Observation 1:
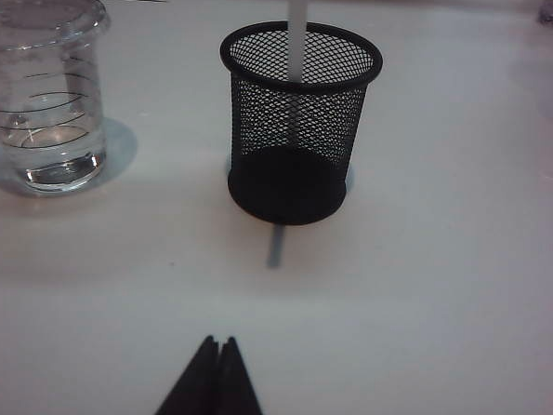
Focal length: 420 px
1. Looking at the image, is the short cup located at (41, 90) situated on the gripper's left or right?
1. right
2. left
2
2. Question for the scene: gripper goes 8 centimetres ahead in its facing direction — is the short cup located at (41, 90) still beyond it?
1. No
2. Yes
2
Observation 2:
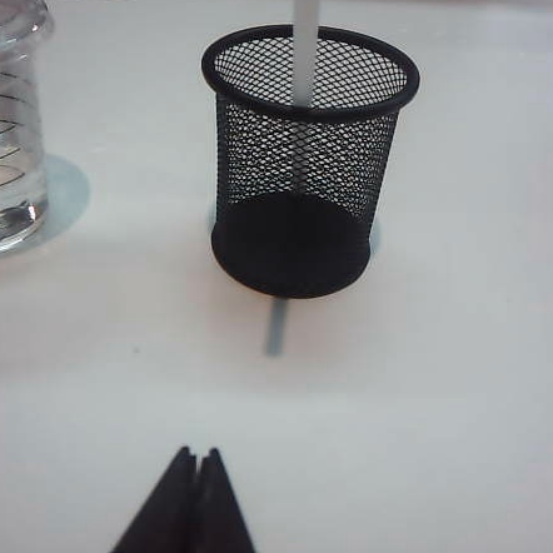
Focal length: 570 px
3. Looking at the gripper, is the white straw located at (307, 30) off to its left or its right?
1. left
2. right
2
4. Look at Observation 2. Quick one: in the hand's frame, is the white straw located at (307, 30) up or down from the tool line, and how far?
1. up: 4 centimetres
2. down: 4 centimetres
1
